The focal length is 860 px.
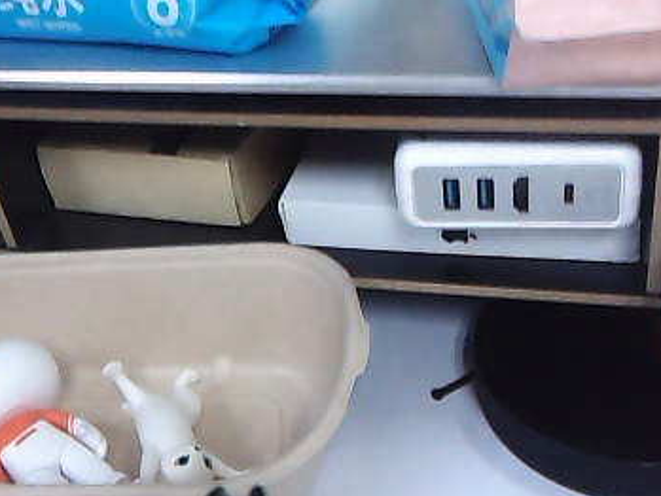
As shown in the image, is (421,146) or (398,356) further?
(398,356)

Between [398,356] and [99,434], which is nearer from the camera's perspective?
[99,434]

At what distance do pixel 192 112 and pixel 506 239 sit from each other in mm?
119

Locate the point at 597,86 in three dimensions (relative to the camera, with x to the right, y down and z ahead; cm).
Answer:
(7.9, -4.8, 25.2)

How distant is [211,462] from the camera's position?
0.282m

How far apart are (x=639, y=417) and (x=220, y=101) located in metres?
0.171

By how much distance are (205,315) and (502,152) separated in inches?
5.17

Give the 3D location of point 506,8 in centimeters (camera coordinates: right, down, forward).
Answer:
(4.9, -6.6, 23.5)

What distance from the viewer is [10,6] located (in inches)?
12.18

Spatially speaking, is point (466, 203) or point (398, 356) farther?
point (398, 356)

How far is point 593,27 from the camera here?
0.736ft

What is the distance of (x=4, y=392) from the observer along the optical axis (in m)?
0.300

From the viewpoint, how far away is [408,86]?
0.275 m

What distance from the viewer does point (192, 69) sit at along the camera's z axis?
0.961 feet

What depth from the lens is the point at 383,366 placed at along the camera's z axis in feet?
1.110

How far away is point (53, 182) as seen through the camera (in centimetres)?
36.2

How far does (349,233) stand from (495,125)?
0.262 feet

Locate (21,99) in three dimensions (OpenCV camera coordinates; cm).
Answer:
(-11.3, -5.4, 31.0)

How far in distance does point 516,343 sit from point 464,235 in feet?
0.139

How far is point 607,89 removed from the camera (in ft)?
0.834

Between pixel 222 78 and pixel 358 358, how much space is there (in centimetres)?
10.3
